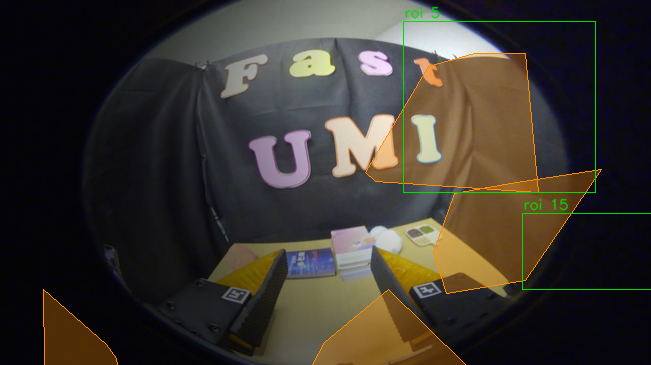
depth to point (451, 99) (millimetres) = 709
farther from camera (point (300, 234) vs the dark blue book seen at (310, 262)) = point (300, 234)
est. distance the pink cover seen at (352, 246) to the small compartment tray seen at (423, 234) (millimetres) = 372
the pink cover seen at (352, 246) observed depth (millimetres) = 599
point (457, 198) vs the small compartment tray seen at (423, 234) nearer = small compartment tray seen at (423, 234)
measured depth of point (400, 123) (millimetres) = 772
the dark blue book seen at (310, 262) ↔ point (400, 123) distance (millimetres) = 888
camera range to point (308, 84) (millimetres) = 682
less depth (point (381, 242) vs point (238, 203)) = point (381, 242)
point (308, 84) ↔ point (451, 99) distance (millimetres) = 900
